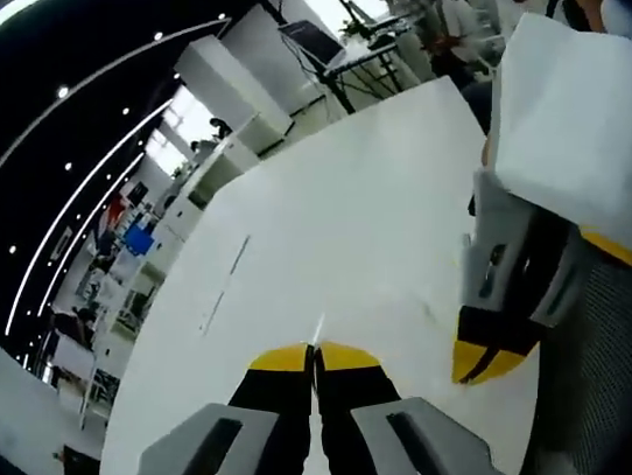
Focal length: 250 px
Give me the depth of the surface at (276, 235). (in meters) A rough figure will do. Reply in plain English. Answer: Roughly 0.55 m.
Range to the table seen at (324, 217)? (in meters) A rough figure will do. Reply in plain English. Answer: Estimated at 0.47 m.
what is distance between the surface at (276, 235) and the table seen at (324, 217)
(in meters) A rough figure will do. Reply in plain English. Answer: Close to 0.13 m.
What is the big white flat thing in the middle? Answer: a tabletop
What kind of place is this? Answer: a large indoor office or lab
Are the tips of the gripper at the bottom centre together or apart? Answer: together
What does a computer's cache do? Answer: It keeps often-used data close at hand so it can be reached faster.
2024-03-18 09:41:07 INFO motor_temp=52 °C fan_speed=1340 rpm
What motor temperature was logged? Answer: 52 °C
